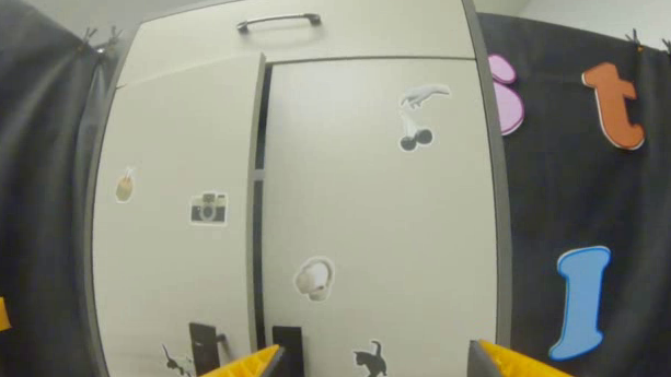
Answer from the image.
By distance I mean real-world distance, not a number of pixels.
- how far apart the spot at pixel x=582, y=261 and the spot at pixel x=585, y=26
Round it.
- Looks like 192 cm.
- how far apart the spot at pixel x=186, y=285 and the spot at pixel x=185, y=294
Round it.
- Looks like 1 cm.
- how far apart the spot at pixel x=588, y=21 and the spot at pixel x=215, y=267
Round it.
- Looks like 240 cm.
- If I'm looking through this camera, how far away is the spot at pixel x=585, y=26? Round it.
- That's 157 cm.
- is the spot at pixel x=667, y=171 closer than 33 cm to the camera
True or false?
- false
